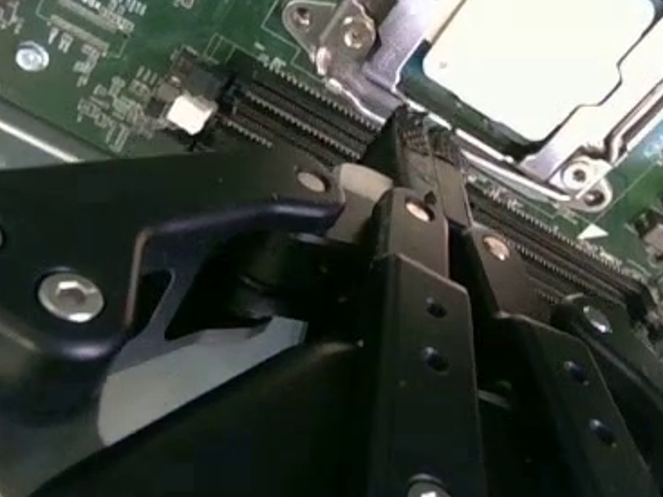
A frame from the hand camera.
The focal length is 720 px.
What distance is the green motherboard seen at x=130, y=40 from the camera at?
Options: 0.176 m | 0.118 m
0.176 m
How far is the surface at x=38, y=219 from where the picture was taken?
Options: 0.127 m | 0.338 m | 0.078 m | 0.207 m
0.078 m
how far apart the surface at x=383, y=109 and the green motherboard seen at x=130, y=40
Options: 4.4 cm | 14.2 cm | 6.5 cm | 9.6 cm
6.5 cm
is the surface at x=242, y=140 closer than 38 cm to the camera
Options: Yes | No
Yes
